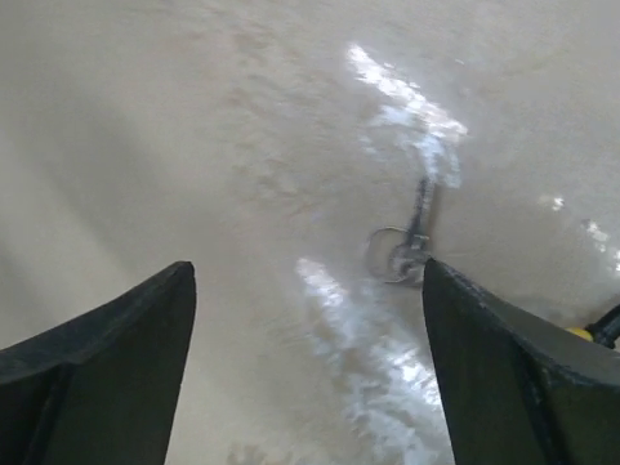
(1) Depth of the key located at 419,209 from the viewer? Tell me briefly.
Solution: Estimated at 8.0 in.
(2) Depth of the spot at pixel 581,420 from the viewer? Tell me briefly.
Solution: Estimated at 2.5 in.
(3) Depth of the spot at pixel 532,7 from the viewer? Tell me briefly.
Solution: Estimated at 7.3 in.
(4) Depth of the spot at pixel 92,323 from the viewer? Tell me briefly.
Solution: Estimated at 3.8 in.
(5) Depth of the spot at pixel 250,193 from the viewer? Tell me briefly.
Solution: Estimated at 9.2 in.
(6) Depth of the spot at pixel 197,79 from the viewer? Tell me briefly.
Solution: Estimated at 9.7 in.
